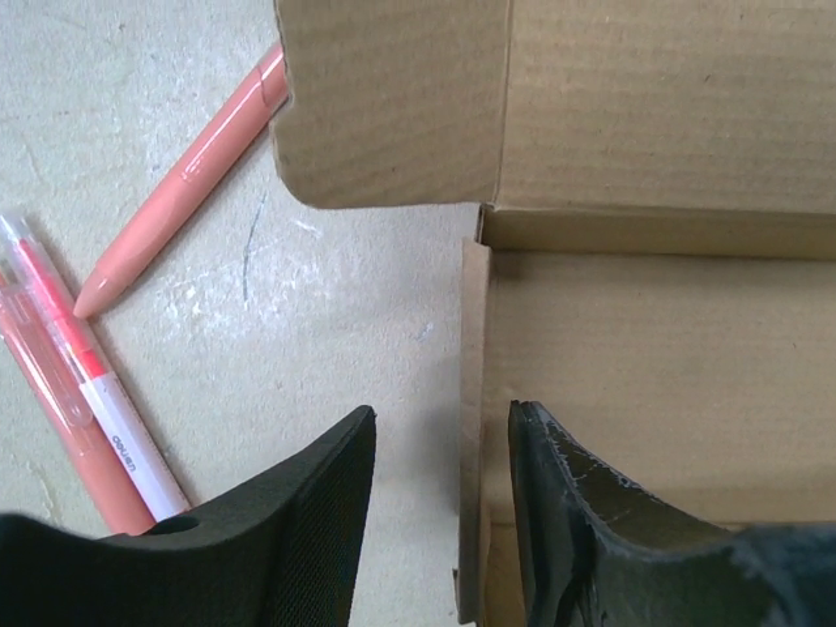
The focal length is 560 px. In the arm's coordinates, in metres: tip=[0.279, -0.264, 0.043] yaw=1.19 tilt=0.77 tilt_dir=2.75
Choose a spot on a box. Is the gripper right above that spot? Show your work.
Box: at (738, 163)
Where the gripper would land: (452, 389)
Gap right in the image ≈ 0.061 m
Gap up in the image ≈ 0.059 m
Image right, in the arm's axes = (cos(yaw), sin(yaw)) = (cos(1.19), sin(1.19)) = (0.372, 0.928)
Image up, in the arm's axes = (-sin(yaw), cos(yaw)) = (-0.928, 0.372)
Move = gap right · image right + gap up · image up = 0.061 · (0.372, 0.928) + 0.059 · (-0.928, 0.372) = (-0.032, 0.079) m
Goal = tip + move = (0.279, -0.264) + (-0.032, 0.079) = (0.247, -0.185) m
Distance to move = √((-0.032)² + 0.079²) = 0.085 m
Lined up (within 0.02 m)? 0.085 ≥ 0.02, so no
